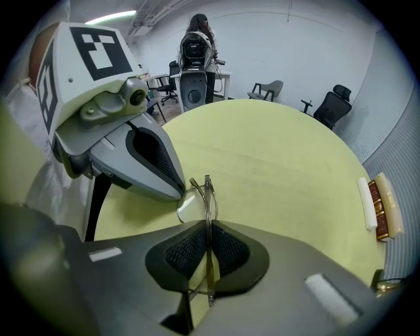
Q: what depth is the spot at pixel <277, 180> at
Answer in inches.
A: ~5.8 in
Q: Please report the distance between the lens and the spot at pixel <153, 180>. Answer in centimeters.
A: ~9.0 cm
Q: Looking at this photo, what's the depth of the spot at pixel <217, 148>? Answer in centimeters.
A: ~18.9 cm
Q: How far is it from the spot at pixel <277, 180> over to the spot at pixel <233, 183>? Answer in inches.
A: ~3.1 in
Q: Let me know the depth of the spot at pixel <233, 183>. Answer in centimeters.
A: ~14.6 cm
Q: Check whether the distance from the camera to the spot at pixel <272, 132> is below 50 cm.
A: yes
